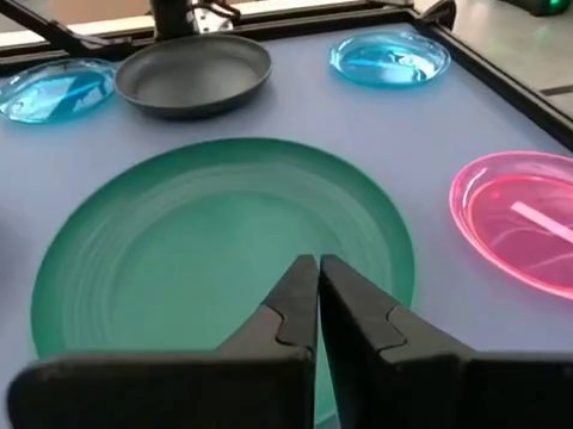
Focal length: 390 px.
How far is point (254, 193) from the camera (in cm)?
33.6
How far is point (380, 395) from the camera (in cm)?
6.1
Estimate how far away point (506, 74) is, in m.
0.477
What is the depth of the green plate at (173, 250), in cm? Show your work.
Physical size ≈ 25.9 cm
Edges: (36, 284), (392, 204)
Apparent size = √((392 - 36)² + (284 - 204)²) = 365 px
Distance = focal length · physical size / apparent size = 390 · 25.9 / 365 = 27.7 cm
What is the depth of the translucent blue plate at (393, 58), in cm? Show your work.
Physical size ≈ 16.1 cm
Edges: (330, 59), (449, 59)
Apparent size = 449 - 330 = 119 px
Distance = focal length · physical size / apparent size = 390 · 16.1 / 119 = 52.8 cm
